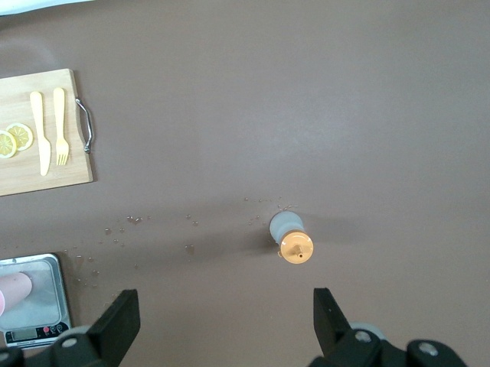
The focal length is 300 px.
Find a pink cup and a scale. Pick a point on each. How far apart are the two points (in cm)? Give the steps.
Pink cup: at (16, 286), depth ≈ 57.6 cm
Scale: at (36, 321), depth ≈ 62.8 cm
Offset across the image ≈ 9.3 cm
Depth offset = 62.8 − 57.6 = 5.2 cm
Total distance = √(offset across the image² + depth offset²) = √(9.3² + 5.2²) = 10.7 cm
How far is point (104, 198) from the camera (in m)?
0.643
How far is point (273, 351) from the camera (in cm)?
65.7
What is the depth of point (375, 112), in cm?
61.6
